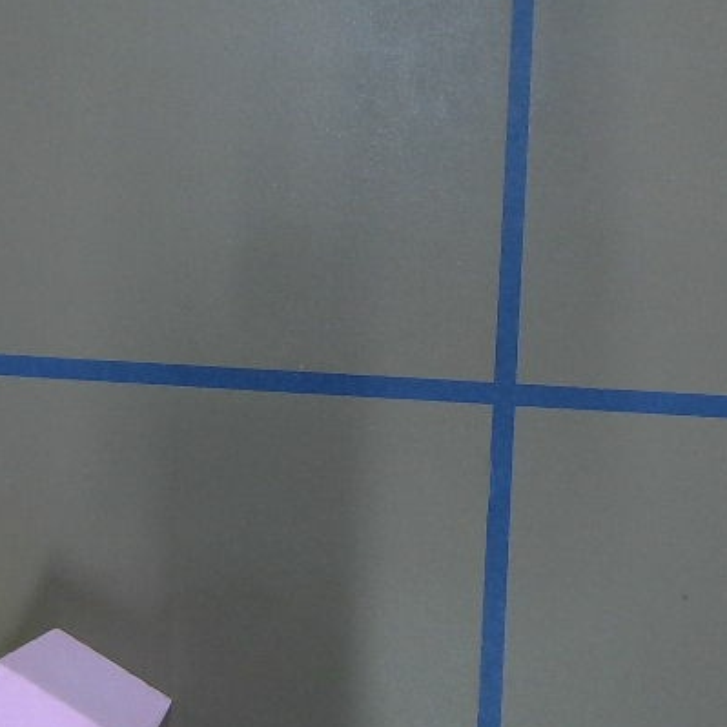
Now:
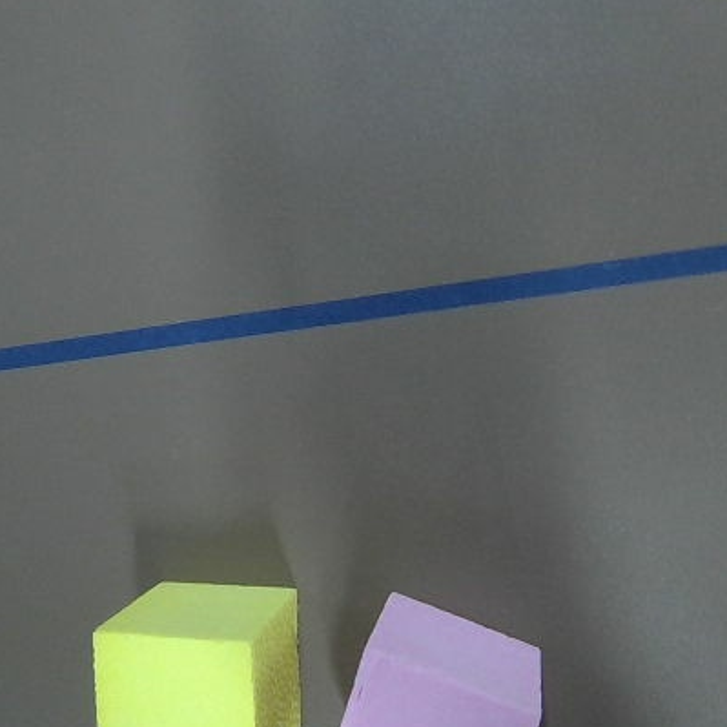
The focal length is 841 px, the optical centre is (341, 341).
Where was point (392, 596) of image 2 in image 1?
[53, 631]
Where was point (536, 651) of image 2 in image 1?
[167, 702]
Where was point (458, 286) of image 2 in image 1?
[172, 368]
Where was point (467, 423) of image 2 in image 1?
[155, 487]
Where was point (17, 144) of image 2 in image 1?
out of view
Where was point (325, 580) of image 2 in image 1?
[1, 609]
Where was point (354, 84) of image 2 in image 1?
[124, 181]
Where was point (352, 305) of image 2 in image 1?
[80, 365]
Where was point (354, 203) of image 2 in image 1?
[101, 279]
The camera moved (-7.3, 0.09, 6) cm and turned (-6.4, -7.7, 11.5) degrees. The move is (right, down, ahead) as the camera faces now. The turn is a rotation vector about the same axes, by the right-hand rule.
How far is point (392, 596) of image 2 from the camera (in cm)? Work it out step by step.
Same point in image 1: (53, 631)
Lens distortion: small
With the camera's turn undone = (53, 631) rotated by (6.4, 7.7, -11.5) degrees = (231, 559)
Disparity in x = 231 - 392 = -161 px
Pixels from centre = 231 - 341 = -110 px
Depth = (focal length * move right - pixels from centre * move ahead) / disparity = (841 * (-7.3) - (-110) * 6) / (-161) = (-6139.3 - (-660)) / (-161) = -5479.3 / (-161) = 34.0 cm
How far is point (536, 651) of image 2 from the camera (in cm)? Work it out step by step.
Same point in image 1: (167, 702)
Lens distortion: small
With the camera's turn undone = (167, 702) rotated by (6.4, 7.7, -11.5) degrees = (348, 607)
Disparity in x = 348 - 536 = -188 px
Pixels from centre = 348 - 341 = 7 px
Depth = (focal length * move right - pixels from centre * move ahead) / disparity = (841 * (-7.3) - 7 * 6) / (-188) = (-6139.3 - 42) / (-188) = -6181.3 / (-188) = 32.9 cm
